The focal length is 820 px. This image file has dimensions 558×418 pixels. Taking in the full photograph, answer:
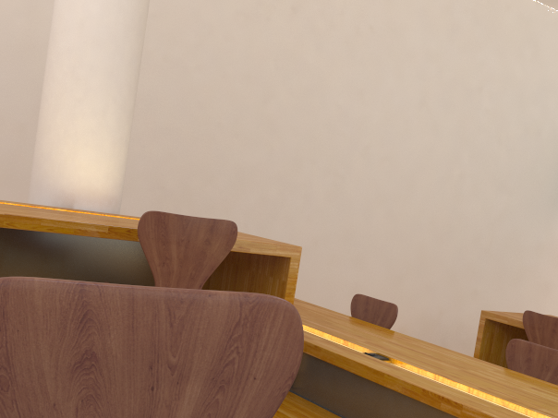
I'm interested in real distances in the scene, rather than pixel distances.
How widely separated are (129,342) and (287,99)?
5.56 m

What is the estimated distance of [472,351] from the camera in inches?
305

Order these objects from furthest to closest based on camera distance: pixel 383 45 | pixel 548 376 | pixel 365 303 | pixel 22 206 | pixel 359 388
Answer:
pixel 383 45
pixel 365 303
pixel 548 376
pixel 22 206
pixel 359 388

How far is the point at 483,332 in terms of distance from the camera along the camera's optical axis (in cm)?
566

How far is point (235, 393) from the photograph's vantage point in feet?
2.99

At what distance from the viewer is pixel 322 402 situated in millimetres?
3236

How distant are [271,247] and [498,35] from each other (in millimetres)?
4940

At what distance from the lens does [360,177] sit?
6.79 m

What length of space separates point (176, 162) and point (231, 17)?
113cm

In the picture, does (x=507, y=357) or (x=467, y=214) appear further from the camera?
(x=467, y=214)

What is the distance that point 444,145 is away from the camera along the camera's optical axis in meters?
7.27

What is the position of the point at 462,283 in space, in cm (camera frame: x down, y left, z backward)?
(70, -170, -757)

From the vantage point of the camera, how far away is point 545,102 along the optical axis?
7939mm

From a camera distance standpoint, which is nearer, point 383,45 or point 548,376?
point 548,376

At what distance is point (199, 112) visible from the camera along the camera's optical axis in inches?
233

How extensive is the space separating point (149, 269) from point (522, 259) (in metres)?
5.12

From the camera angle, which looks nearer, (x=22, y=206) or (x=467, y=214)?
(x=22, y=206)

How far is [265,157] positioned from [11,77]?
196cm

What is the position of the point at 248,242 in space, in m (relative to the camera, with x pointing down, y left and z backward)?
(0.13, 0.12, -3.27)

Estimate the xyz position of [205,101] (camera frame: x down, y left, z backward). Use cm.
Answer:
(-77, 53, -594)

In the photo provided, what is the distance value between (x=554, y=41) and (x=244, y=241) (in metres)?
5.69

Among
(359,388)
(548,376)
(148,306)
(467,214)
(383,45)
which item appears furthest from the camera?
(467,214)

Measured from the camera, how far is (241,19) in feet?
19.8
